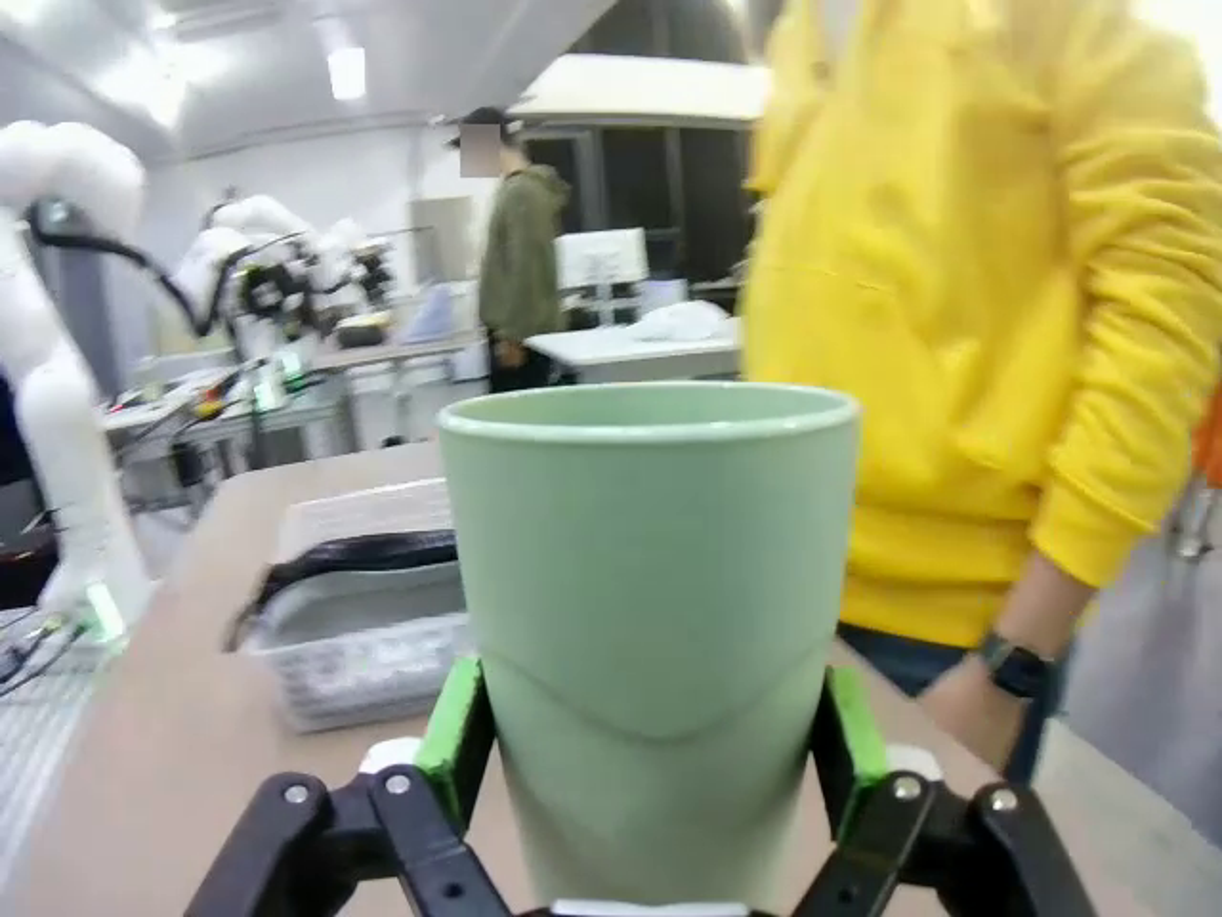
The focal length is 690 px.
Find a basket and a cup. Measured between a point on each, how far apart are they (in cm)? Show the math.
Basket: at (365, 660), depth ≈ 41.3 cm
Cup: at (650, 612), depth ≈ 9.6 cm
Gap across the image ≈ 19.2 cm
Depth gap = 41.3 - 9.6 = 31.7 cm
Total distance = √(gap across the image² + depth gap²) = √(19.2² + 31.7²) = 37.1 cm
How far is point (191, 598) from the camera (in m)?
0.612
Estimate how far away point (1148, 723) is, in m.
1.213
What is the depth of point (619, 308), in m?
5.344
